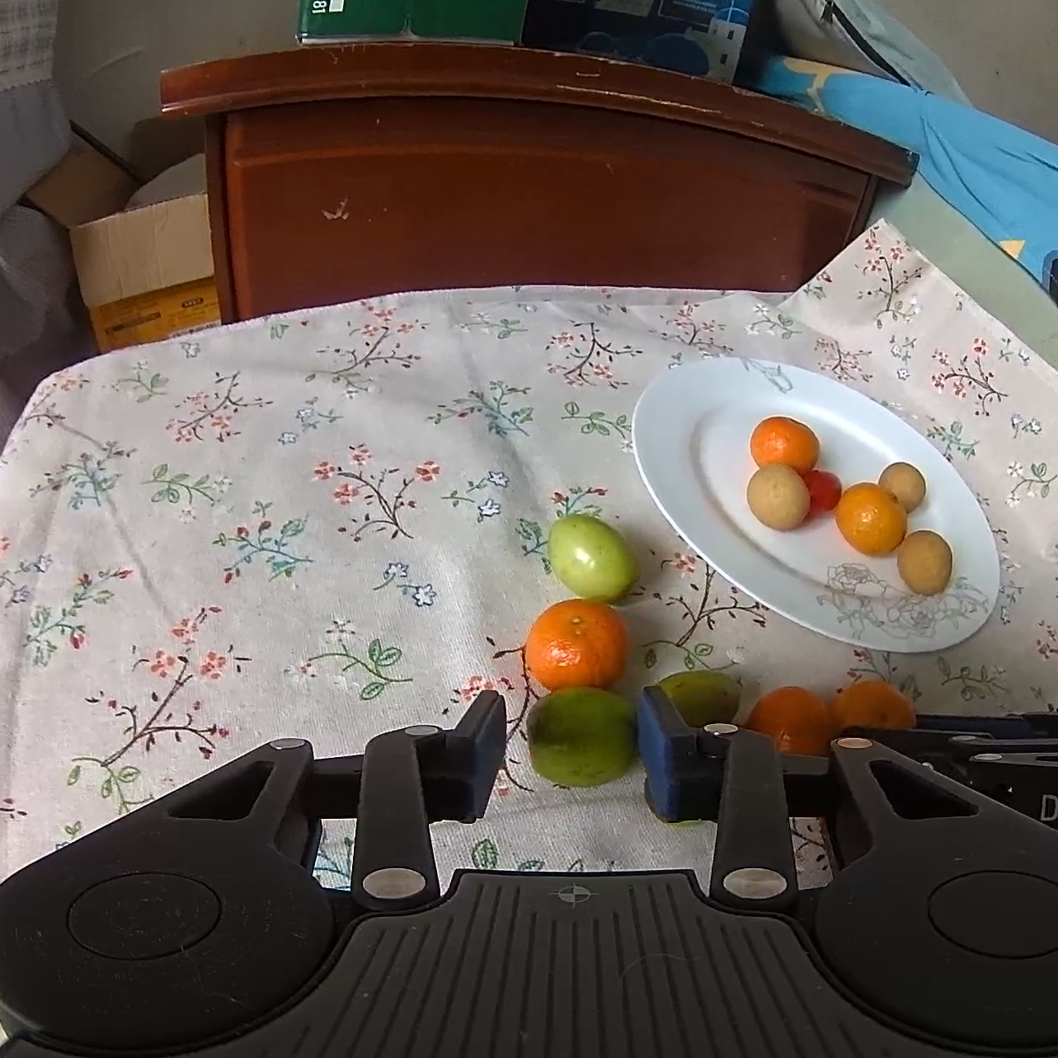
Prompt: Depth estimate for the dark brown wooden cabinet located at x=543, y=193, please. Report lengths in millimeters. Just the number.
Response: 317

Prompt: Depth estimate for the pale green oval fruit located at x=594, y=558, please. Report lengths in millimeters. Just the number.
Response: 213

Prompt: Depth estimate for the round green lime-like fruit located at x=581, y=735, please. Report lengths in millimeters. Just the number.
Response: 165

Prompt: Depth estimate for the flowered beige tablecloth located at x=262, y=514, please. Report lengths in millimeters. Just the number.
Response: 226

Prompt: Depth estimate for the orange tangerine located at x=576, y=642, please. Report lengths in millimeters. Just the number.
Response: 186

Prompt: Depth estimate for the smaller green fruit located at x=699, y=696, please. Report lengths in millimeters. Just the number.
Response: 182

